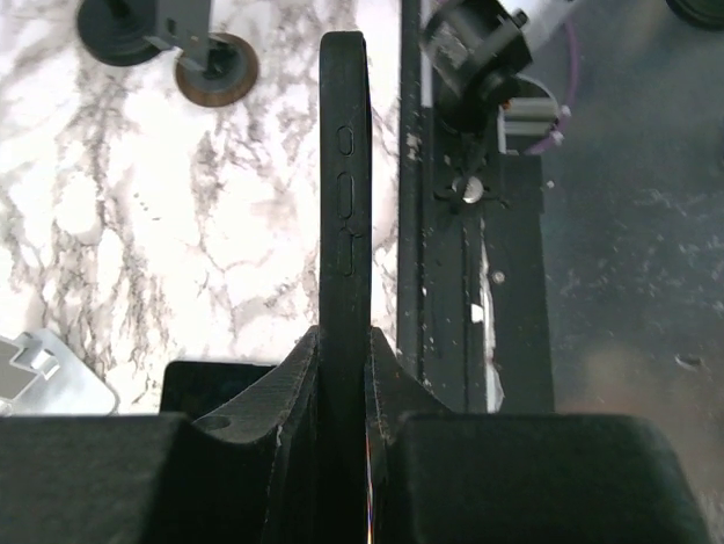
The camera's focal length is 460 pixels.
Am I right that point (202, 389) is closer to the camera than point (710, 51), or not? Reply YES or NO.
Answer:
YES
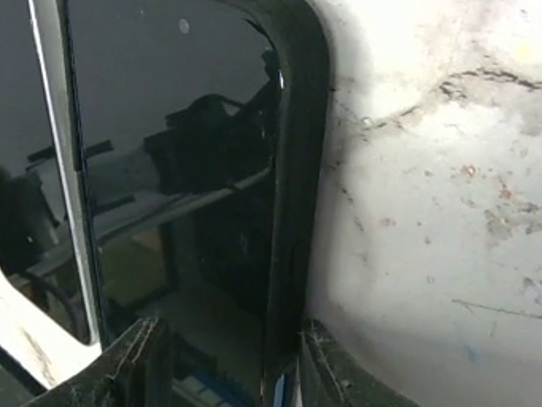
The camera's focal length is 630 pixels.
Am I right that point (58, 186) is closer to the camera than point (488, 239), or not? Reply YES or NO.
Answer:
NO
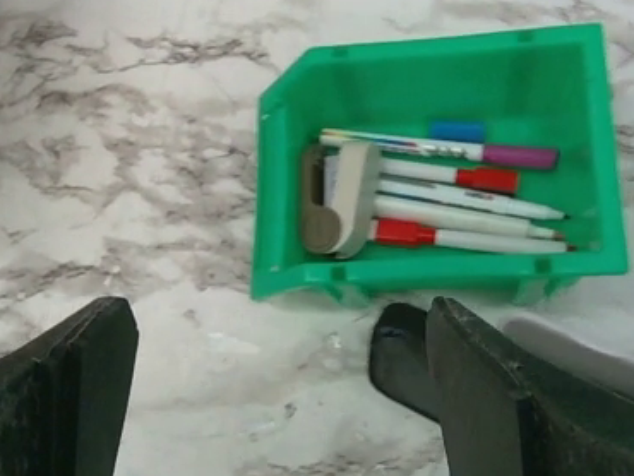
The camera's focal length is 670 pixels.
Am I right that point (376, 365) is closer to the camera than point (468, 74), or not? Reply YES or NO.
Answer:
YES
